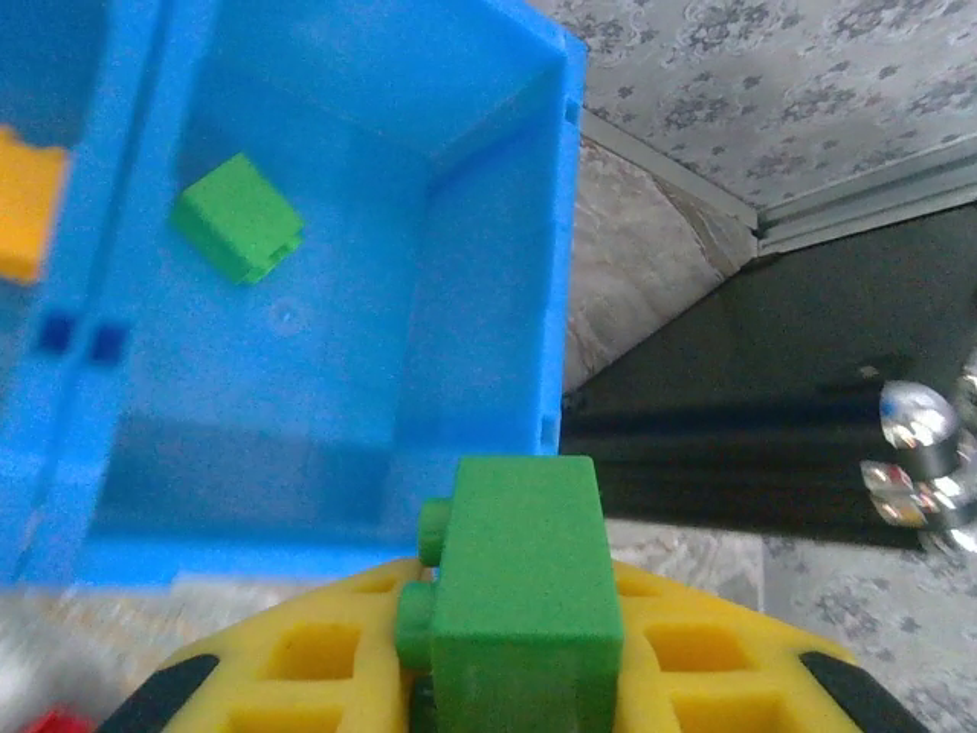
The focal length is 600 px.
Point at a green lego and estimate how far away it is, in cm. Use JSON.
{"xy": [516, 626], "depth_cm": 6.0}
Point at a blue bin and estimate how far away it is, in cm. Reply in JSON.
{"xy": [266, 428], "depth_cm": 26.7}
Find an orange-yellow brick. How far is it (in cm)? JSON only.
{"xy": [32, 171], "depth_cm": 20.0}
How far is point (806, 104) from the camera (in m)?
0.437
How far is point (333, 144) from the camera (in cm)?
30.1
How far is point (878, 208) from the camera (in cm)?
51.6
